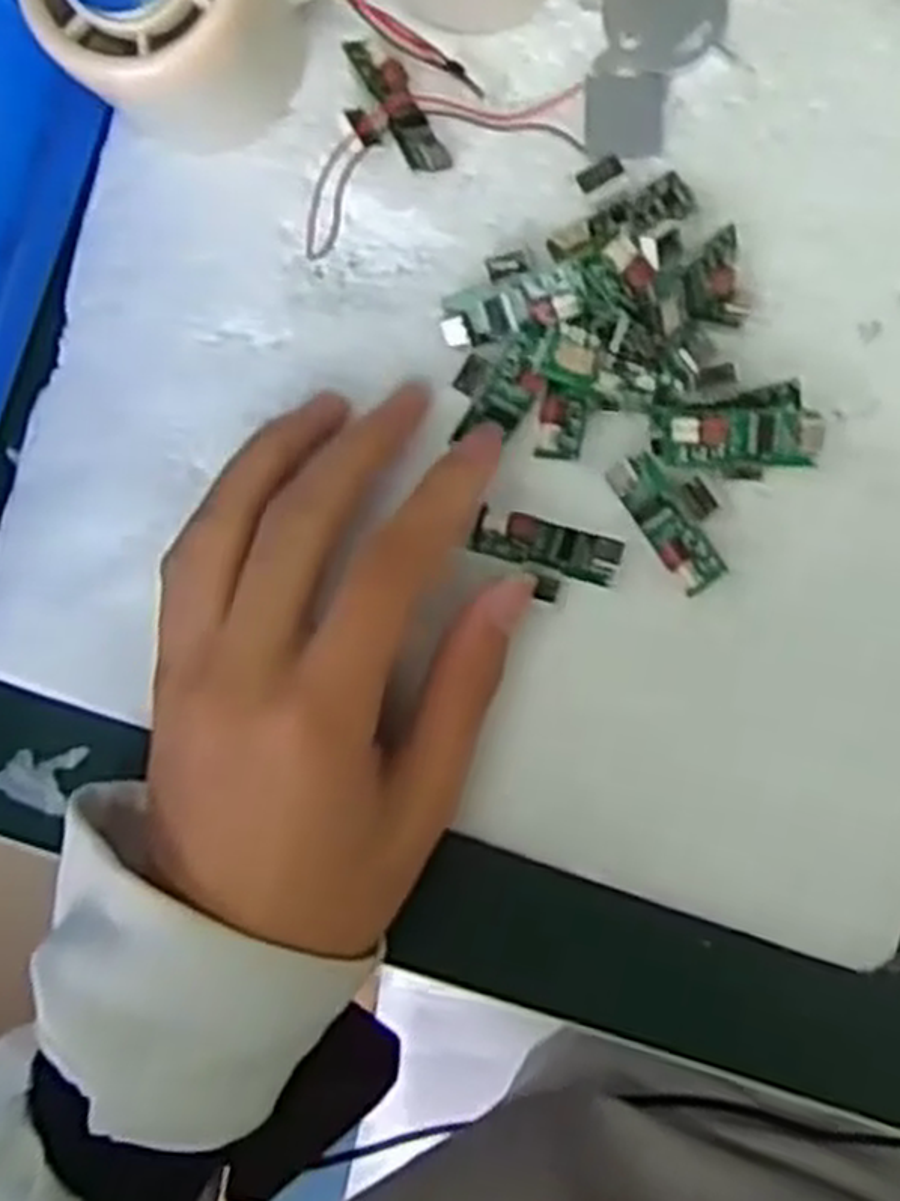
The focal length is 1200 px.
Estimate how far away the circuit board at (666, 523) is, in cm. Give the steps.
Opposite edges: (636, 453), (721, 576)
Physical size ≈ 3.9 cm
Size in pixels = √((721 - 636)² + (576 - 453)²) = 150 px
Depth = focal length · physical size / size in pixels = 1200 · 3.9 / 150 = 31.2 cm
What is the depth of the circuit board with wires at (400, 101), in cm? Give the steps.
Opposite edges: (363, 40), (434, 172)
Physical size ≈ 3.9 cm
Size in pixels = √((434 - 363)² + (172 - 40)²) = 150 px
Depth = focal length · physical size / size in pixels = 1200 · 3.9 / 150 = 31.2 cm
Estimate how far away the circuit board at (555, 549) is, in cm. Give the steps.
Opposite edges: (468, 538), (613, 580)
Physical size ≈ 4.0 cm
Size in pixels = √((613 - 468)² + (580 - 538)²) = 151 px
Depth = focal length · physical size / size in pixels = 1200 · 4.0 / 151 = 31.8 cm
